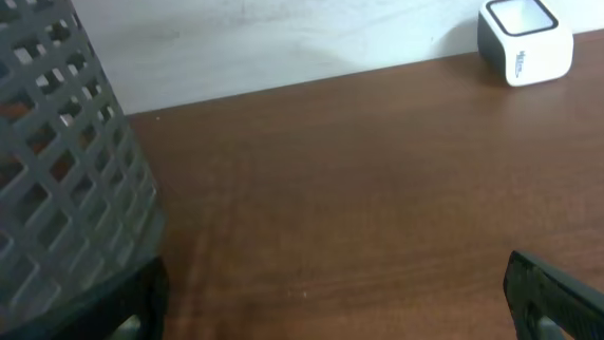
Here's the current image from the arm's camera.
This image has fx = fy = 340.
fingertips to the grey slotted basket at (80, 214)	24.4 cm
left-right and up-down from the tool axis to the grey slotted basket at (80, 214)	left by 18.9 cm, then down by 8.0 cm
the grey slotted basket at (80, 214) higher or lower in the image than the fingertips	higher
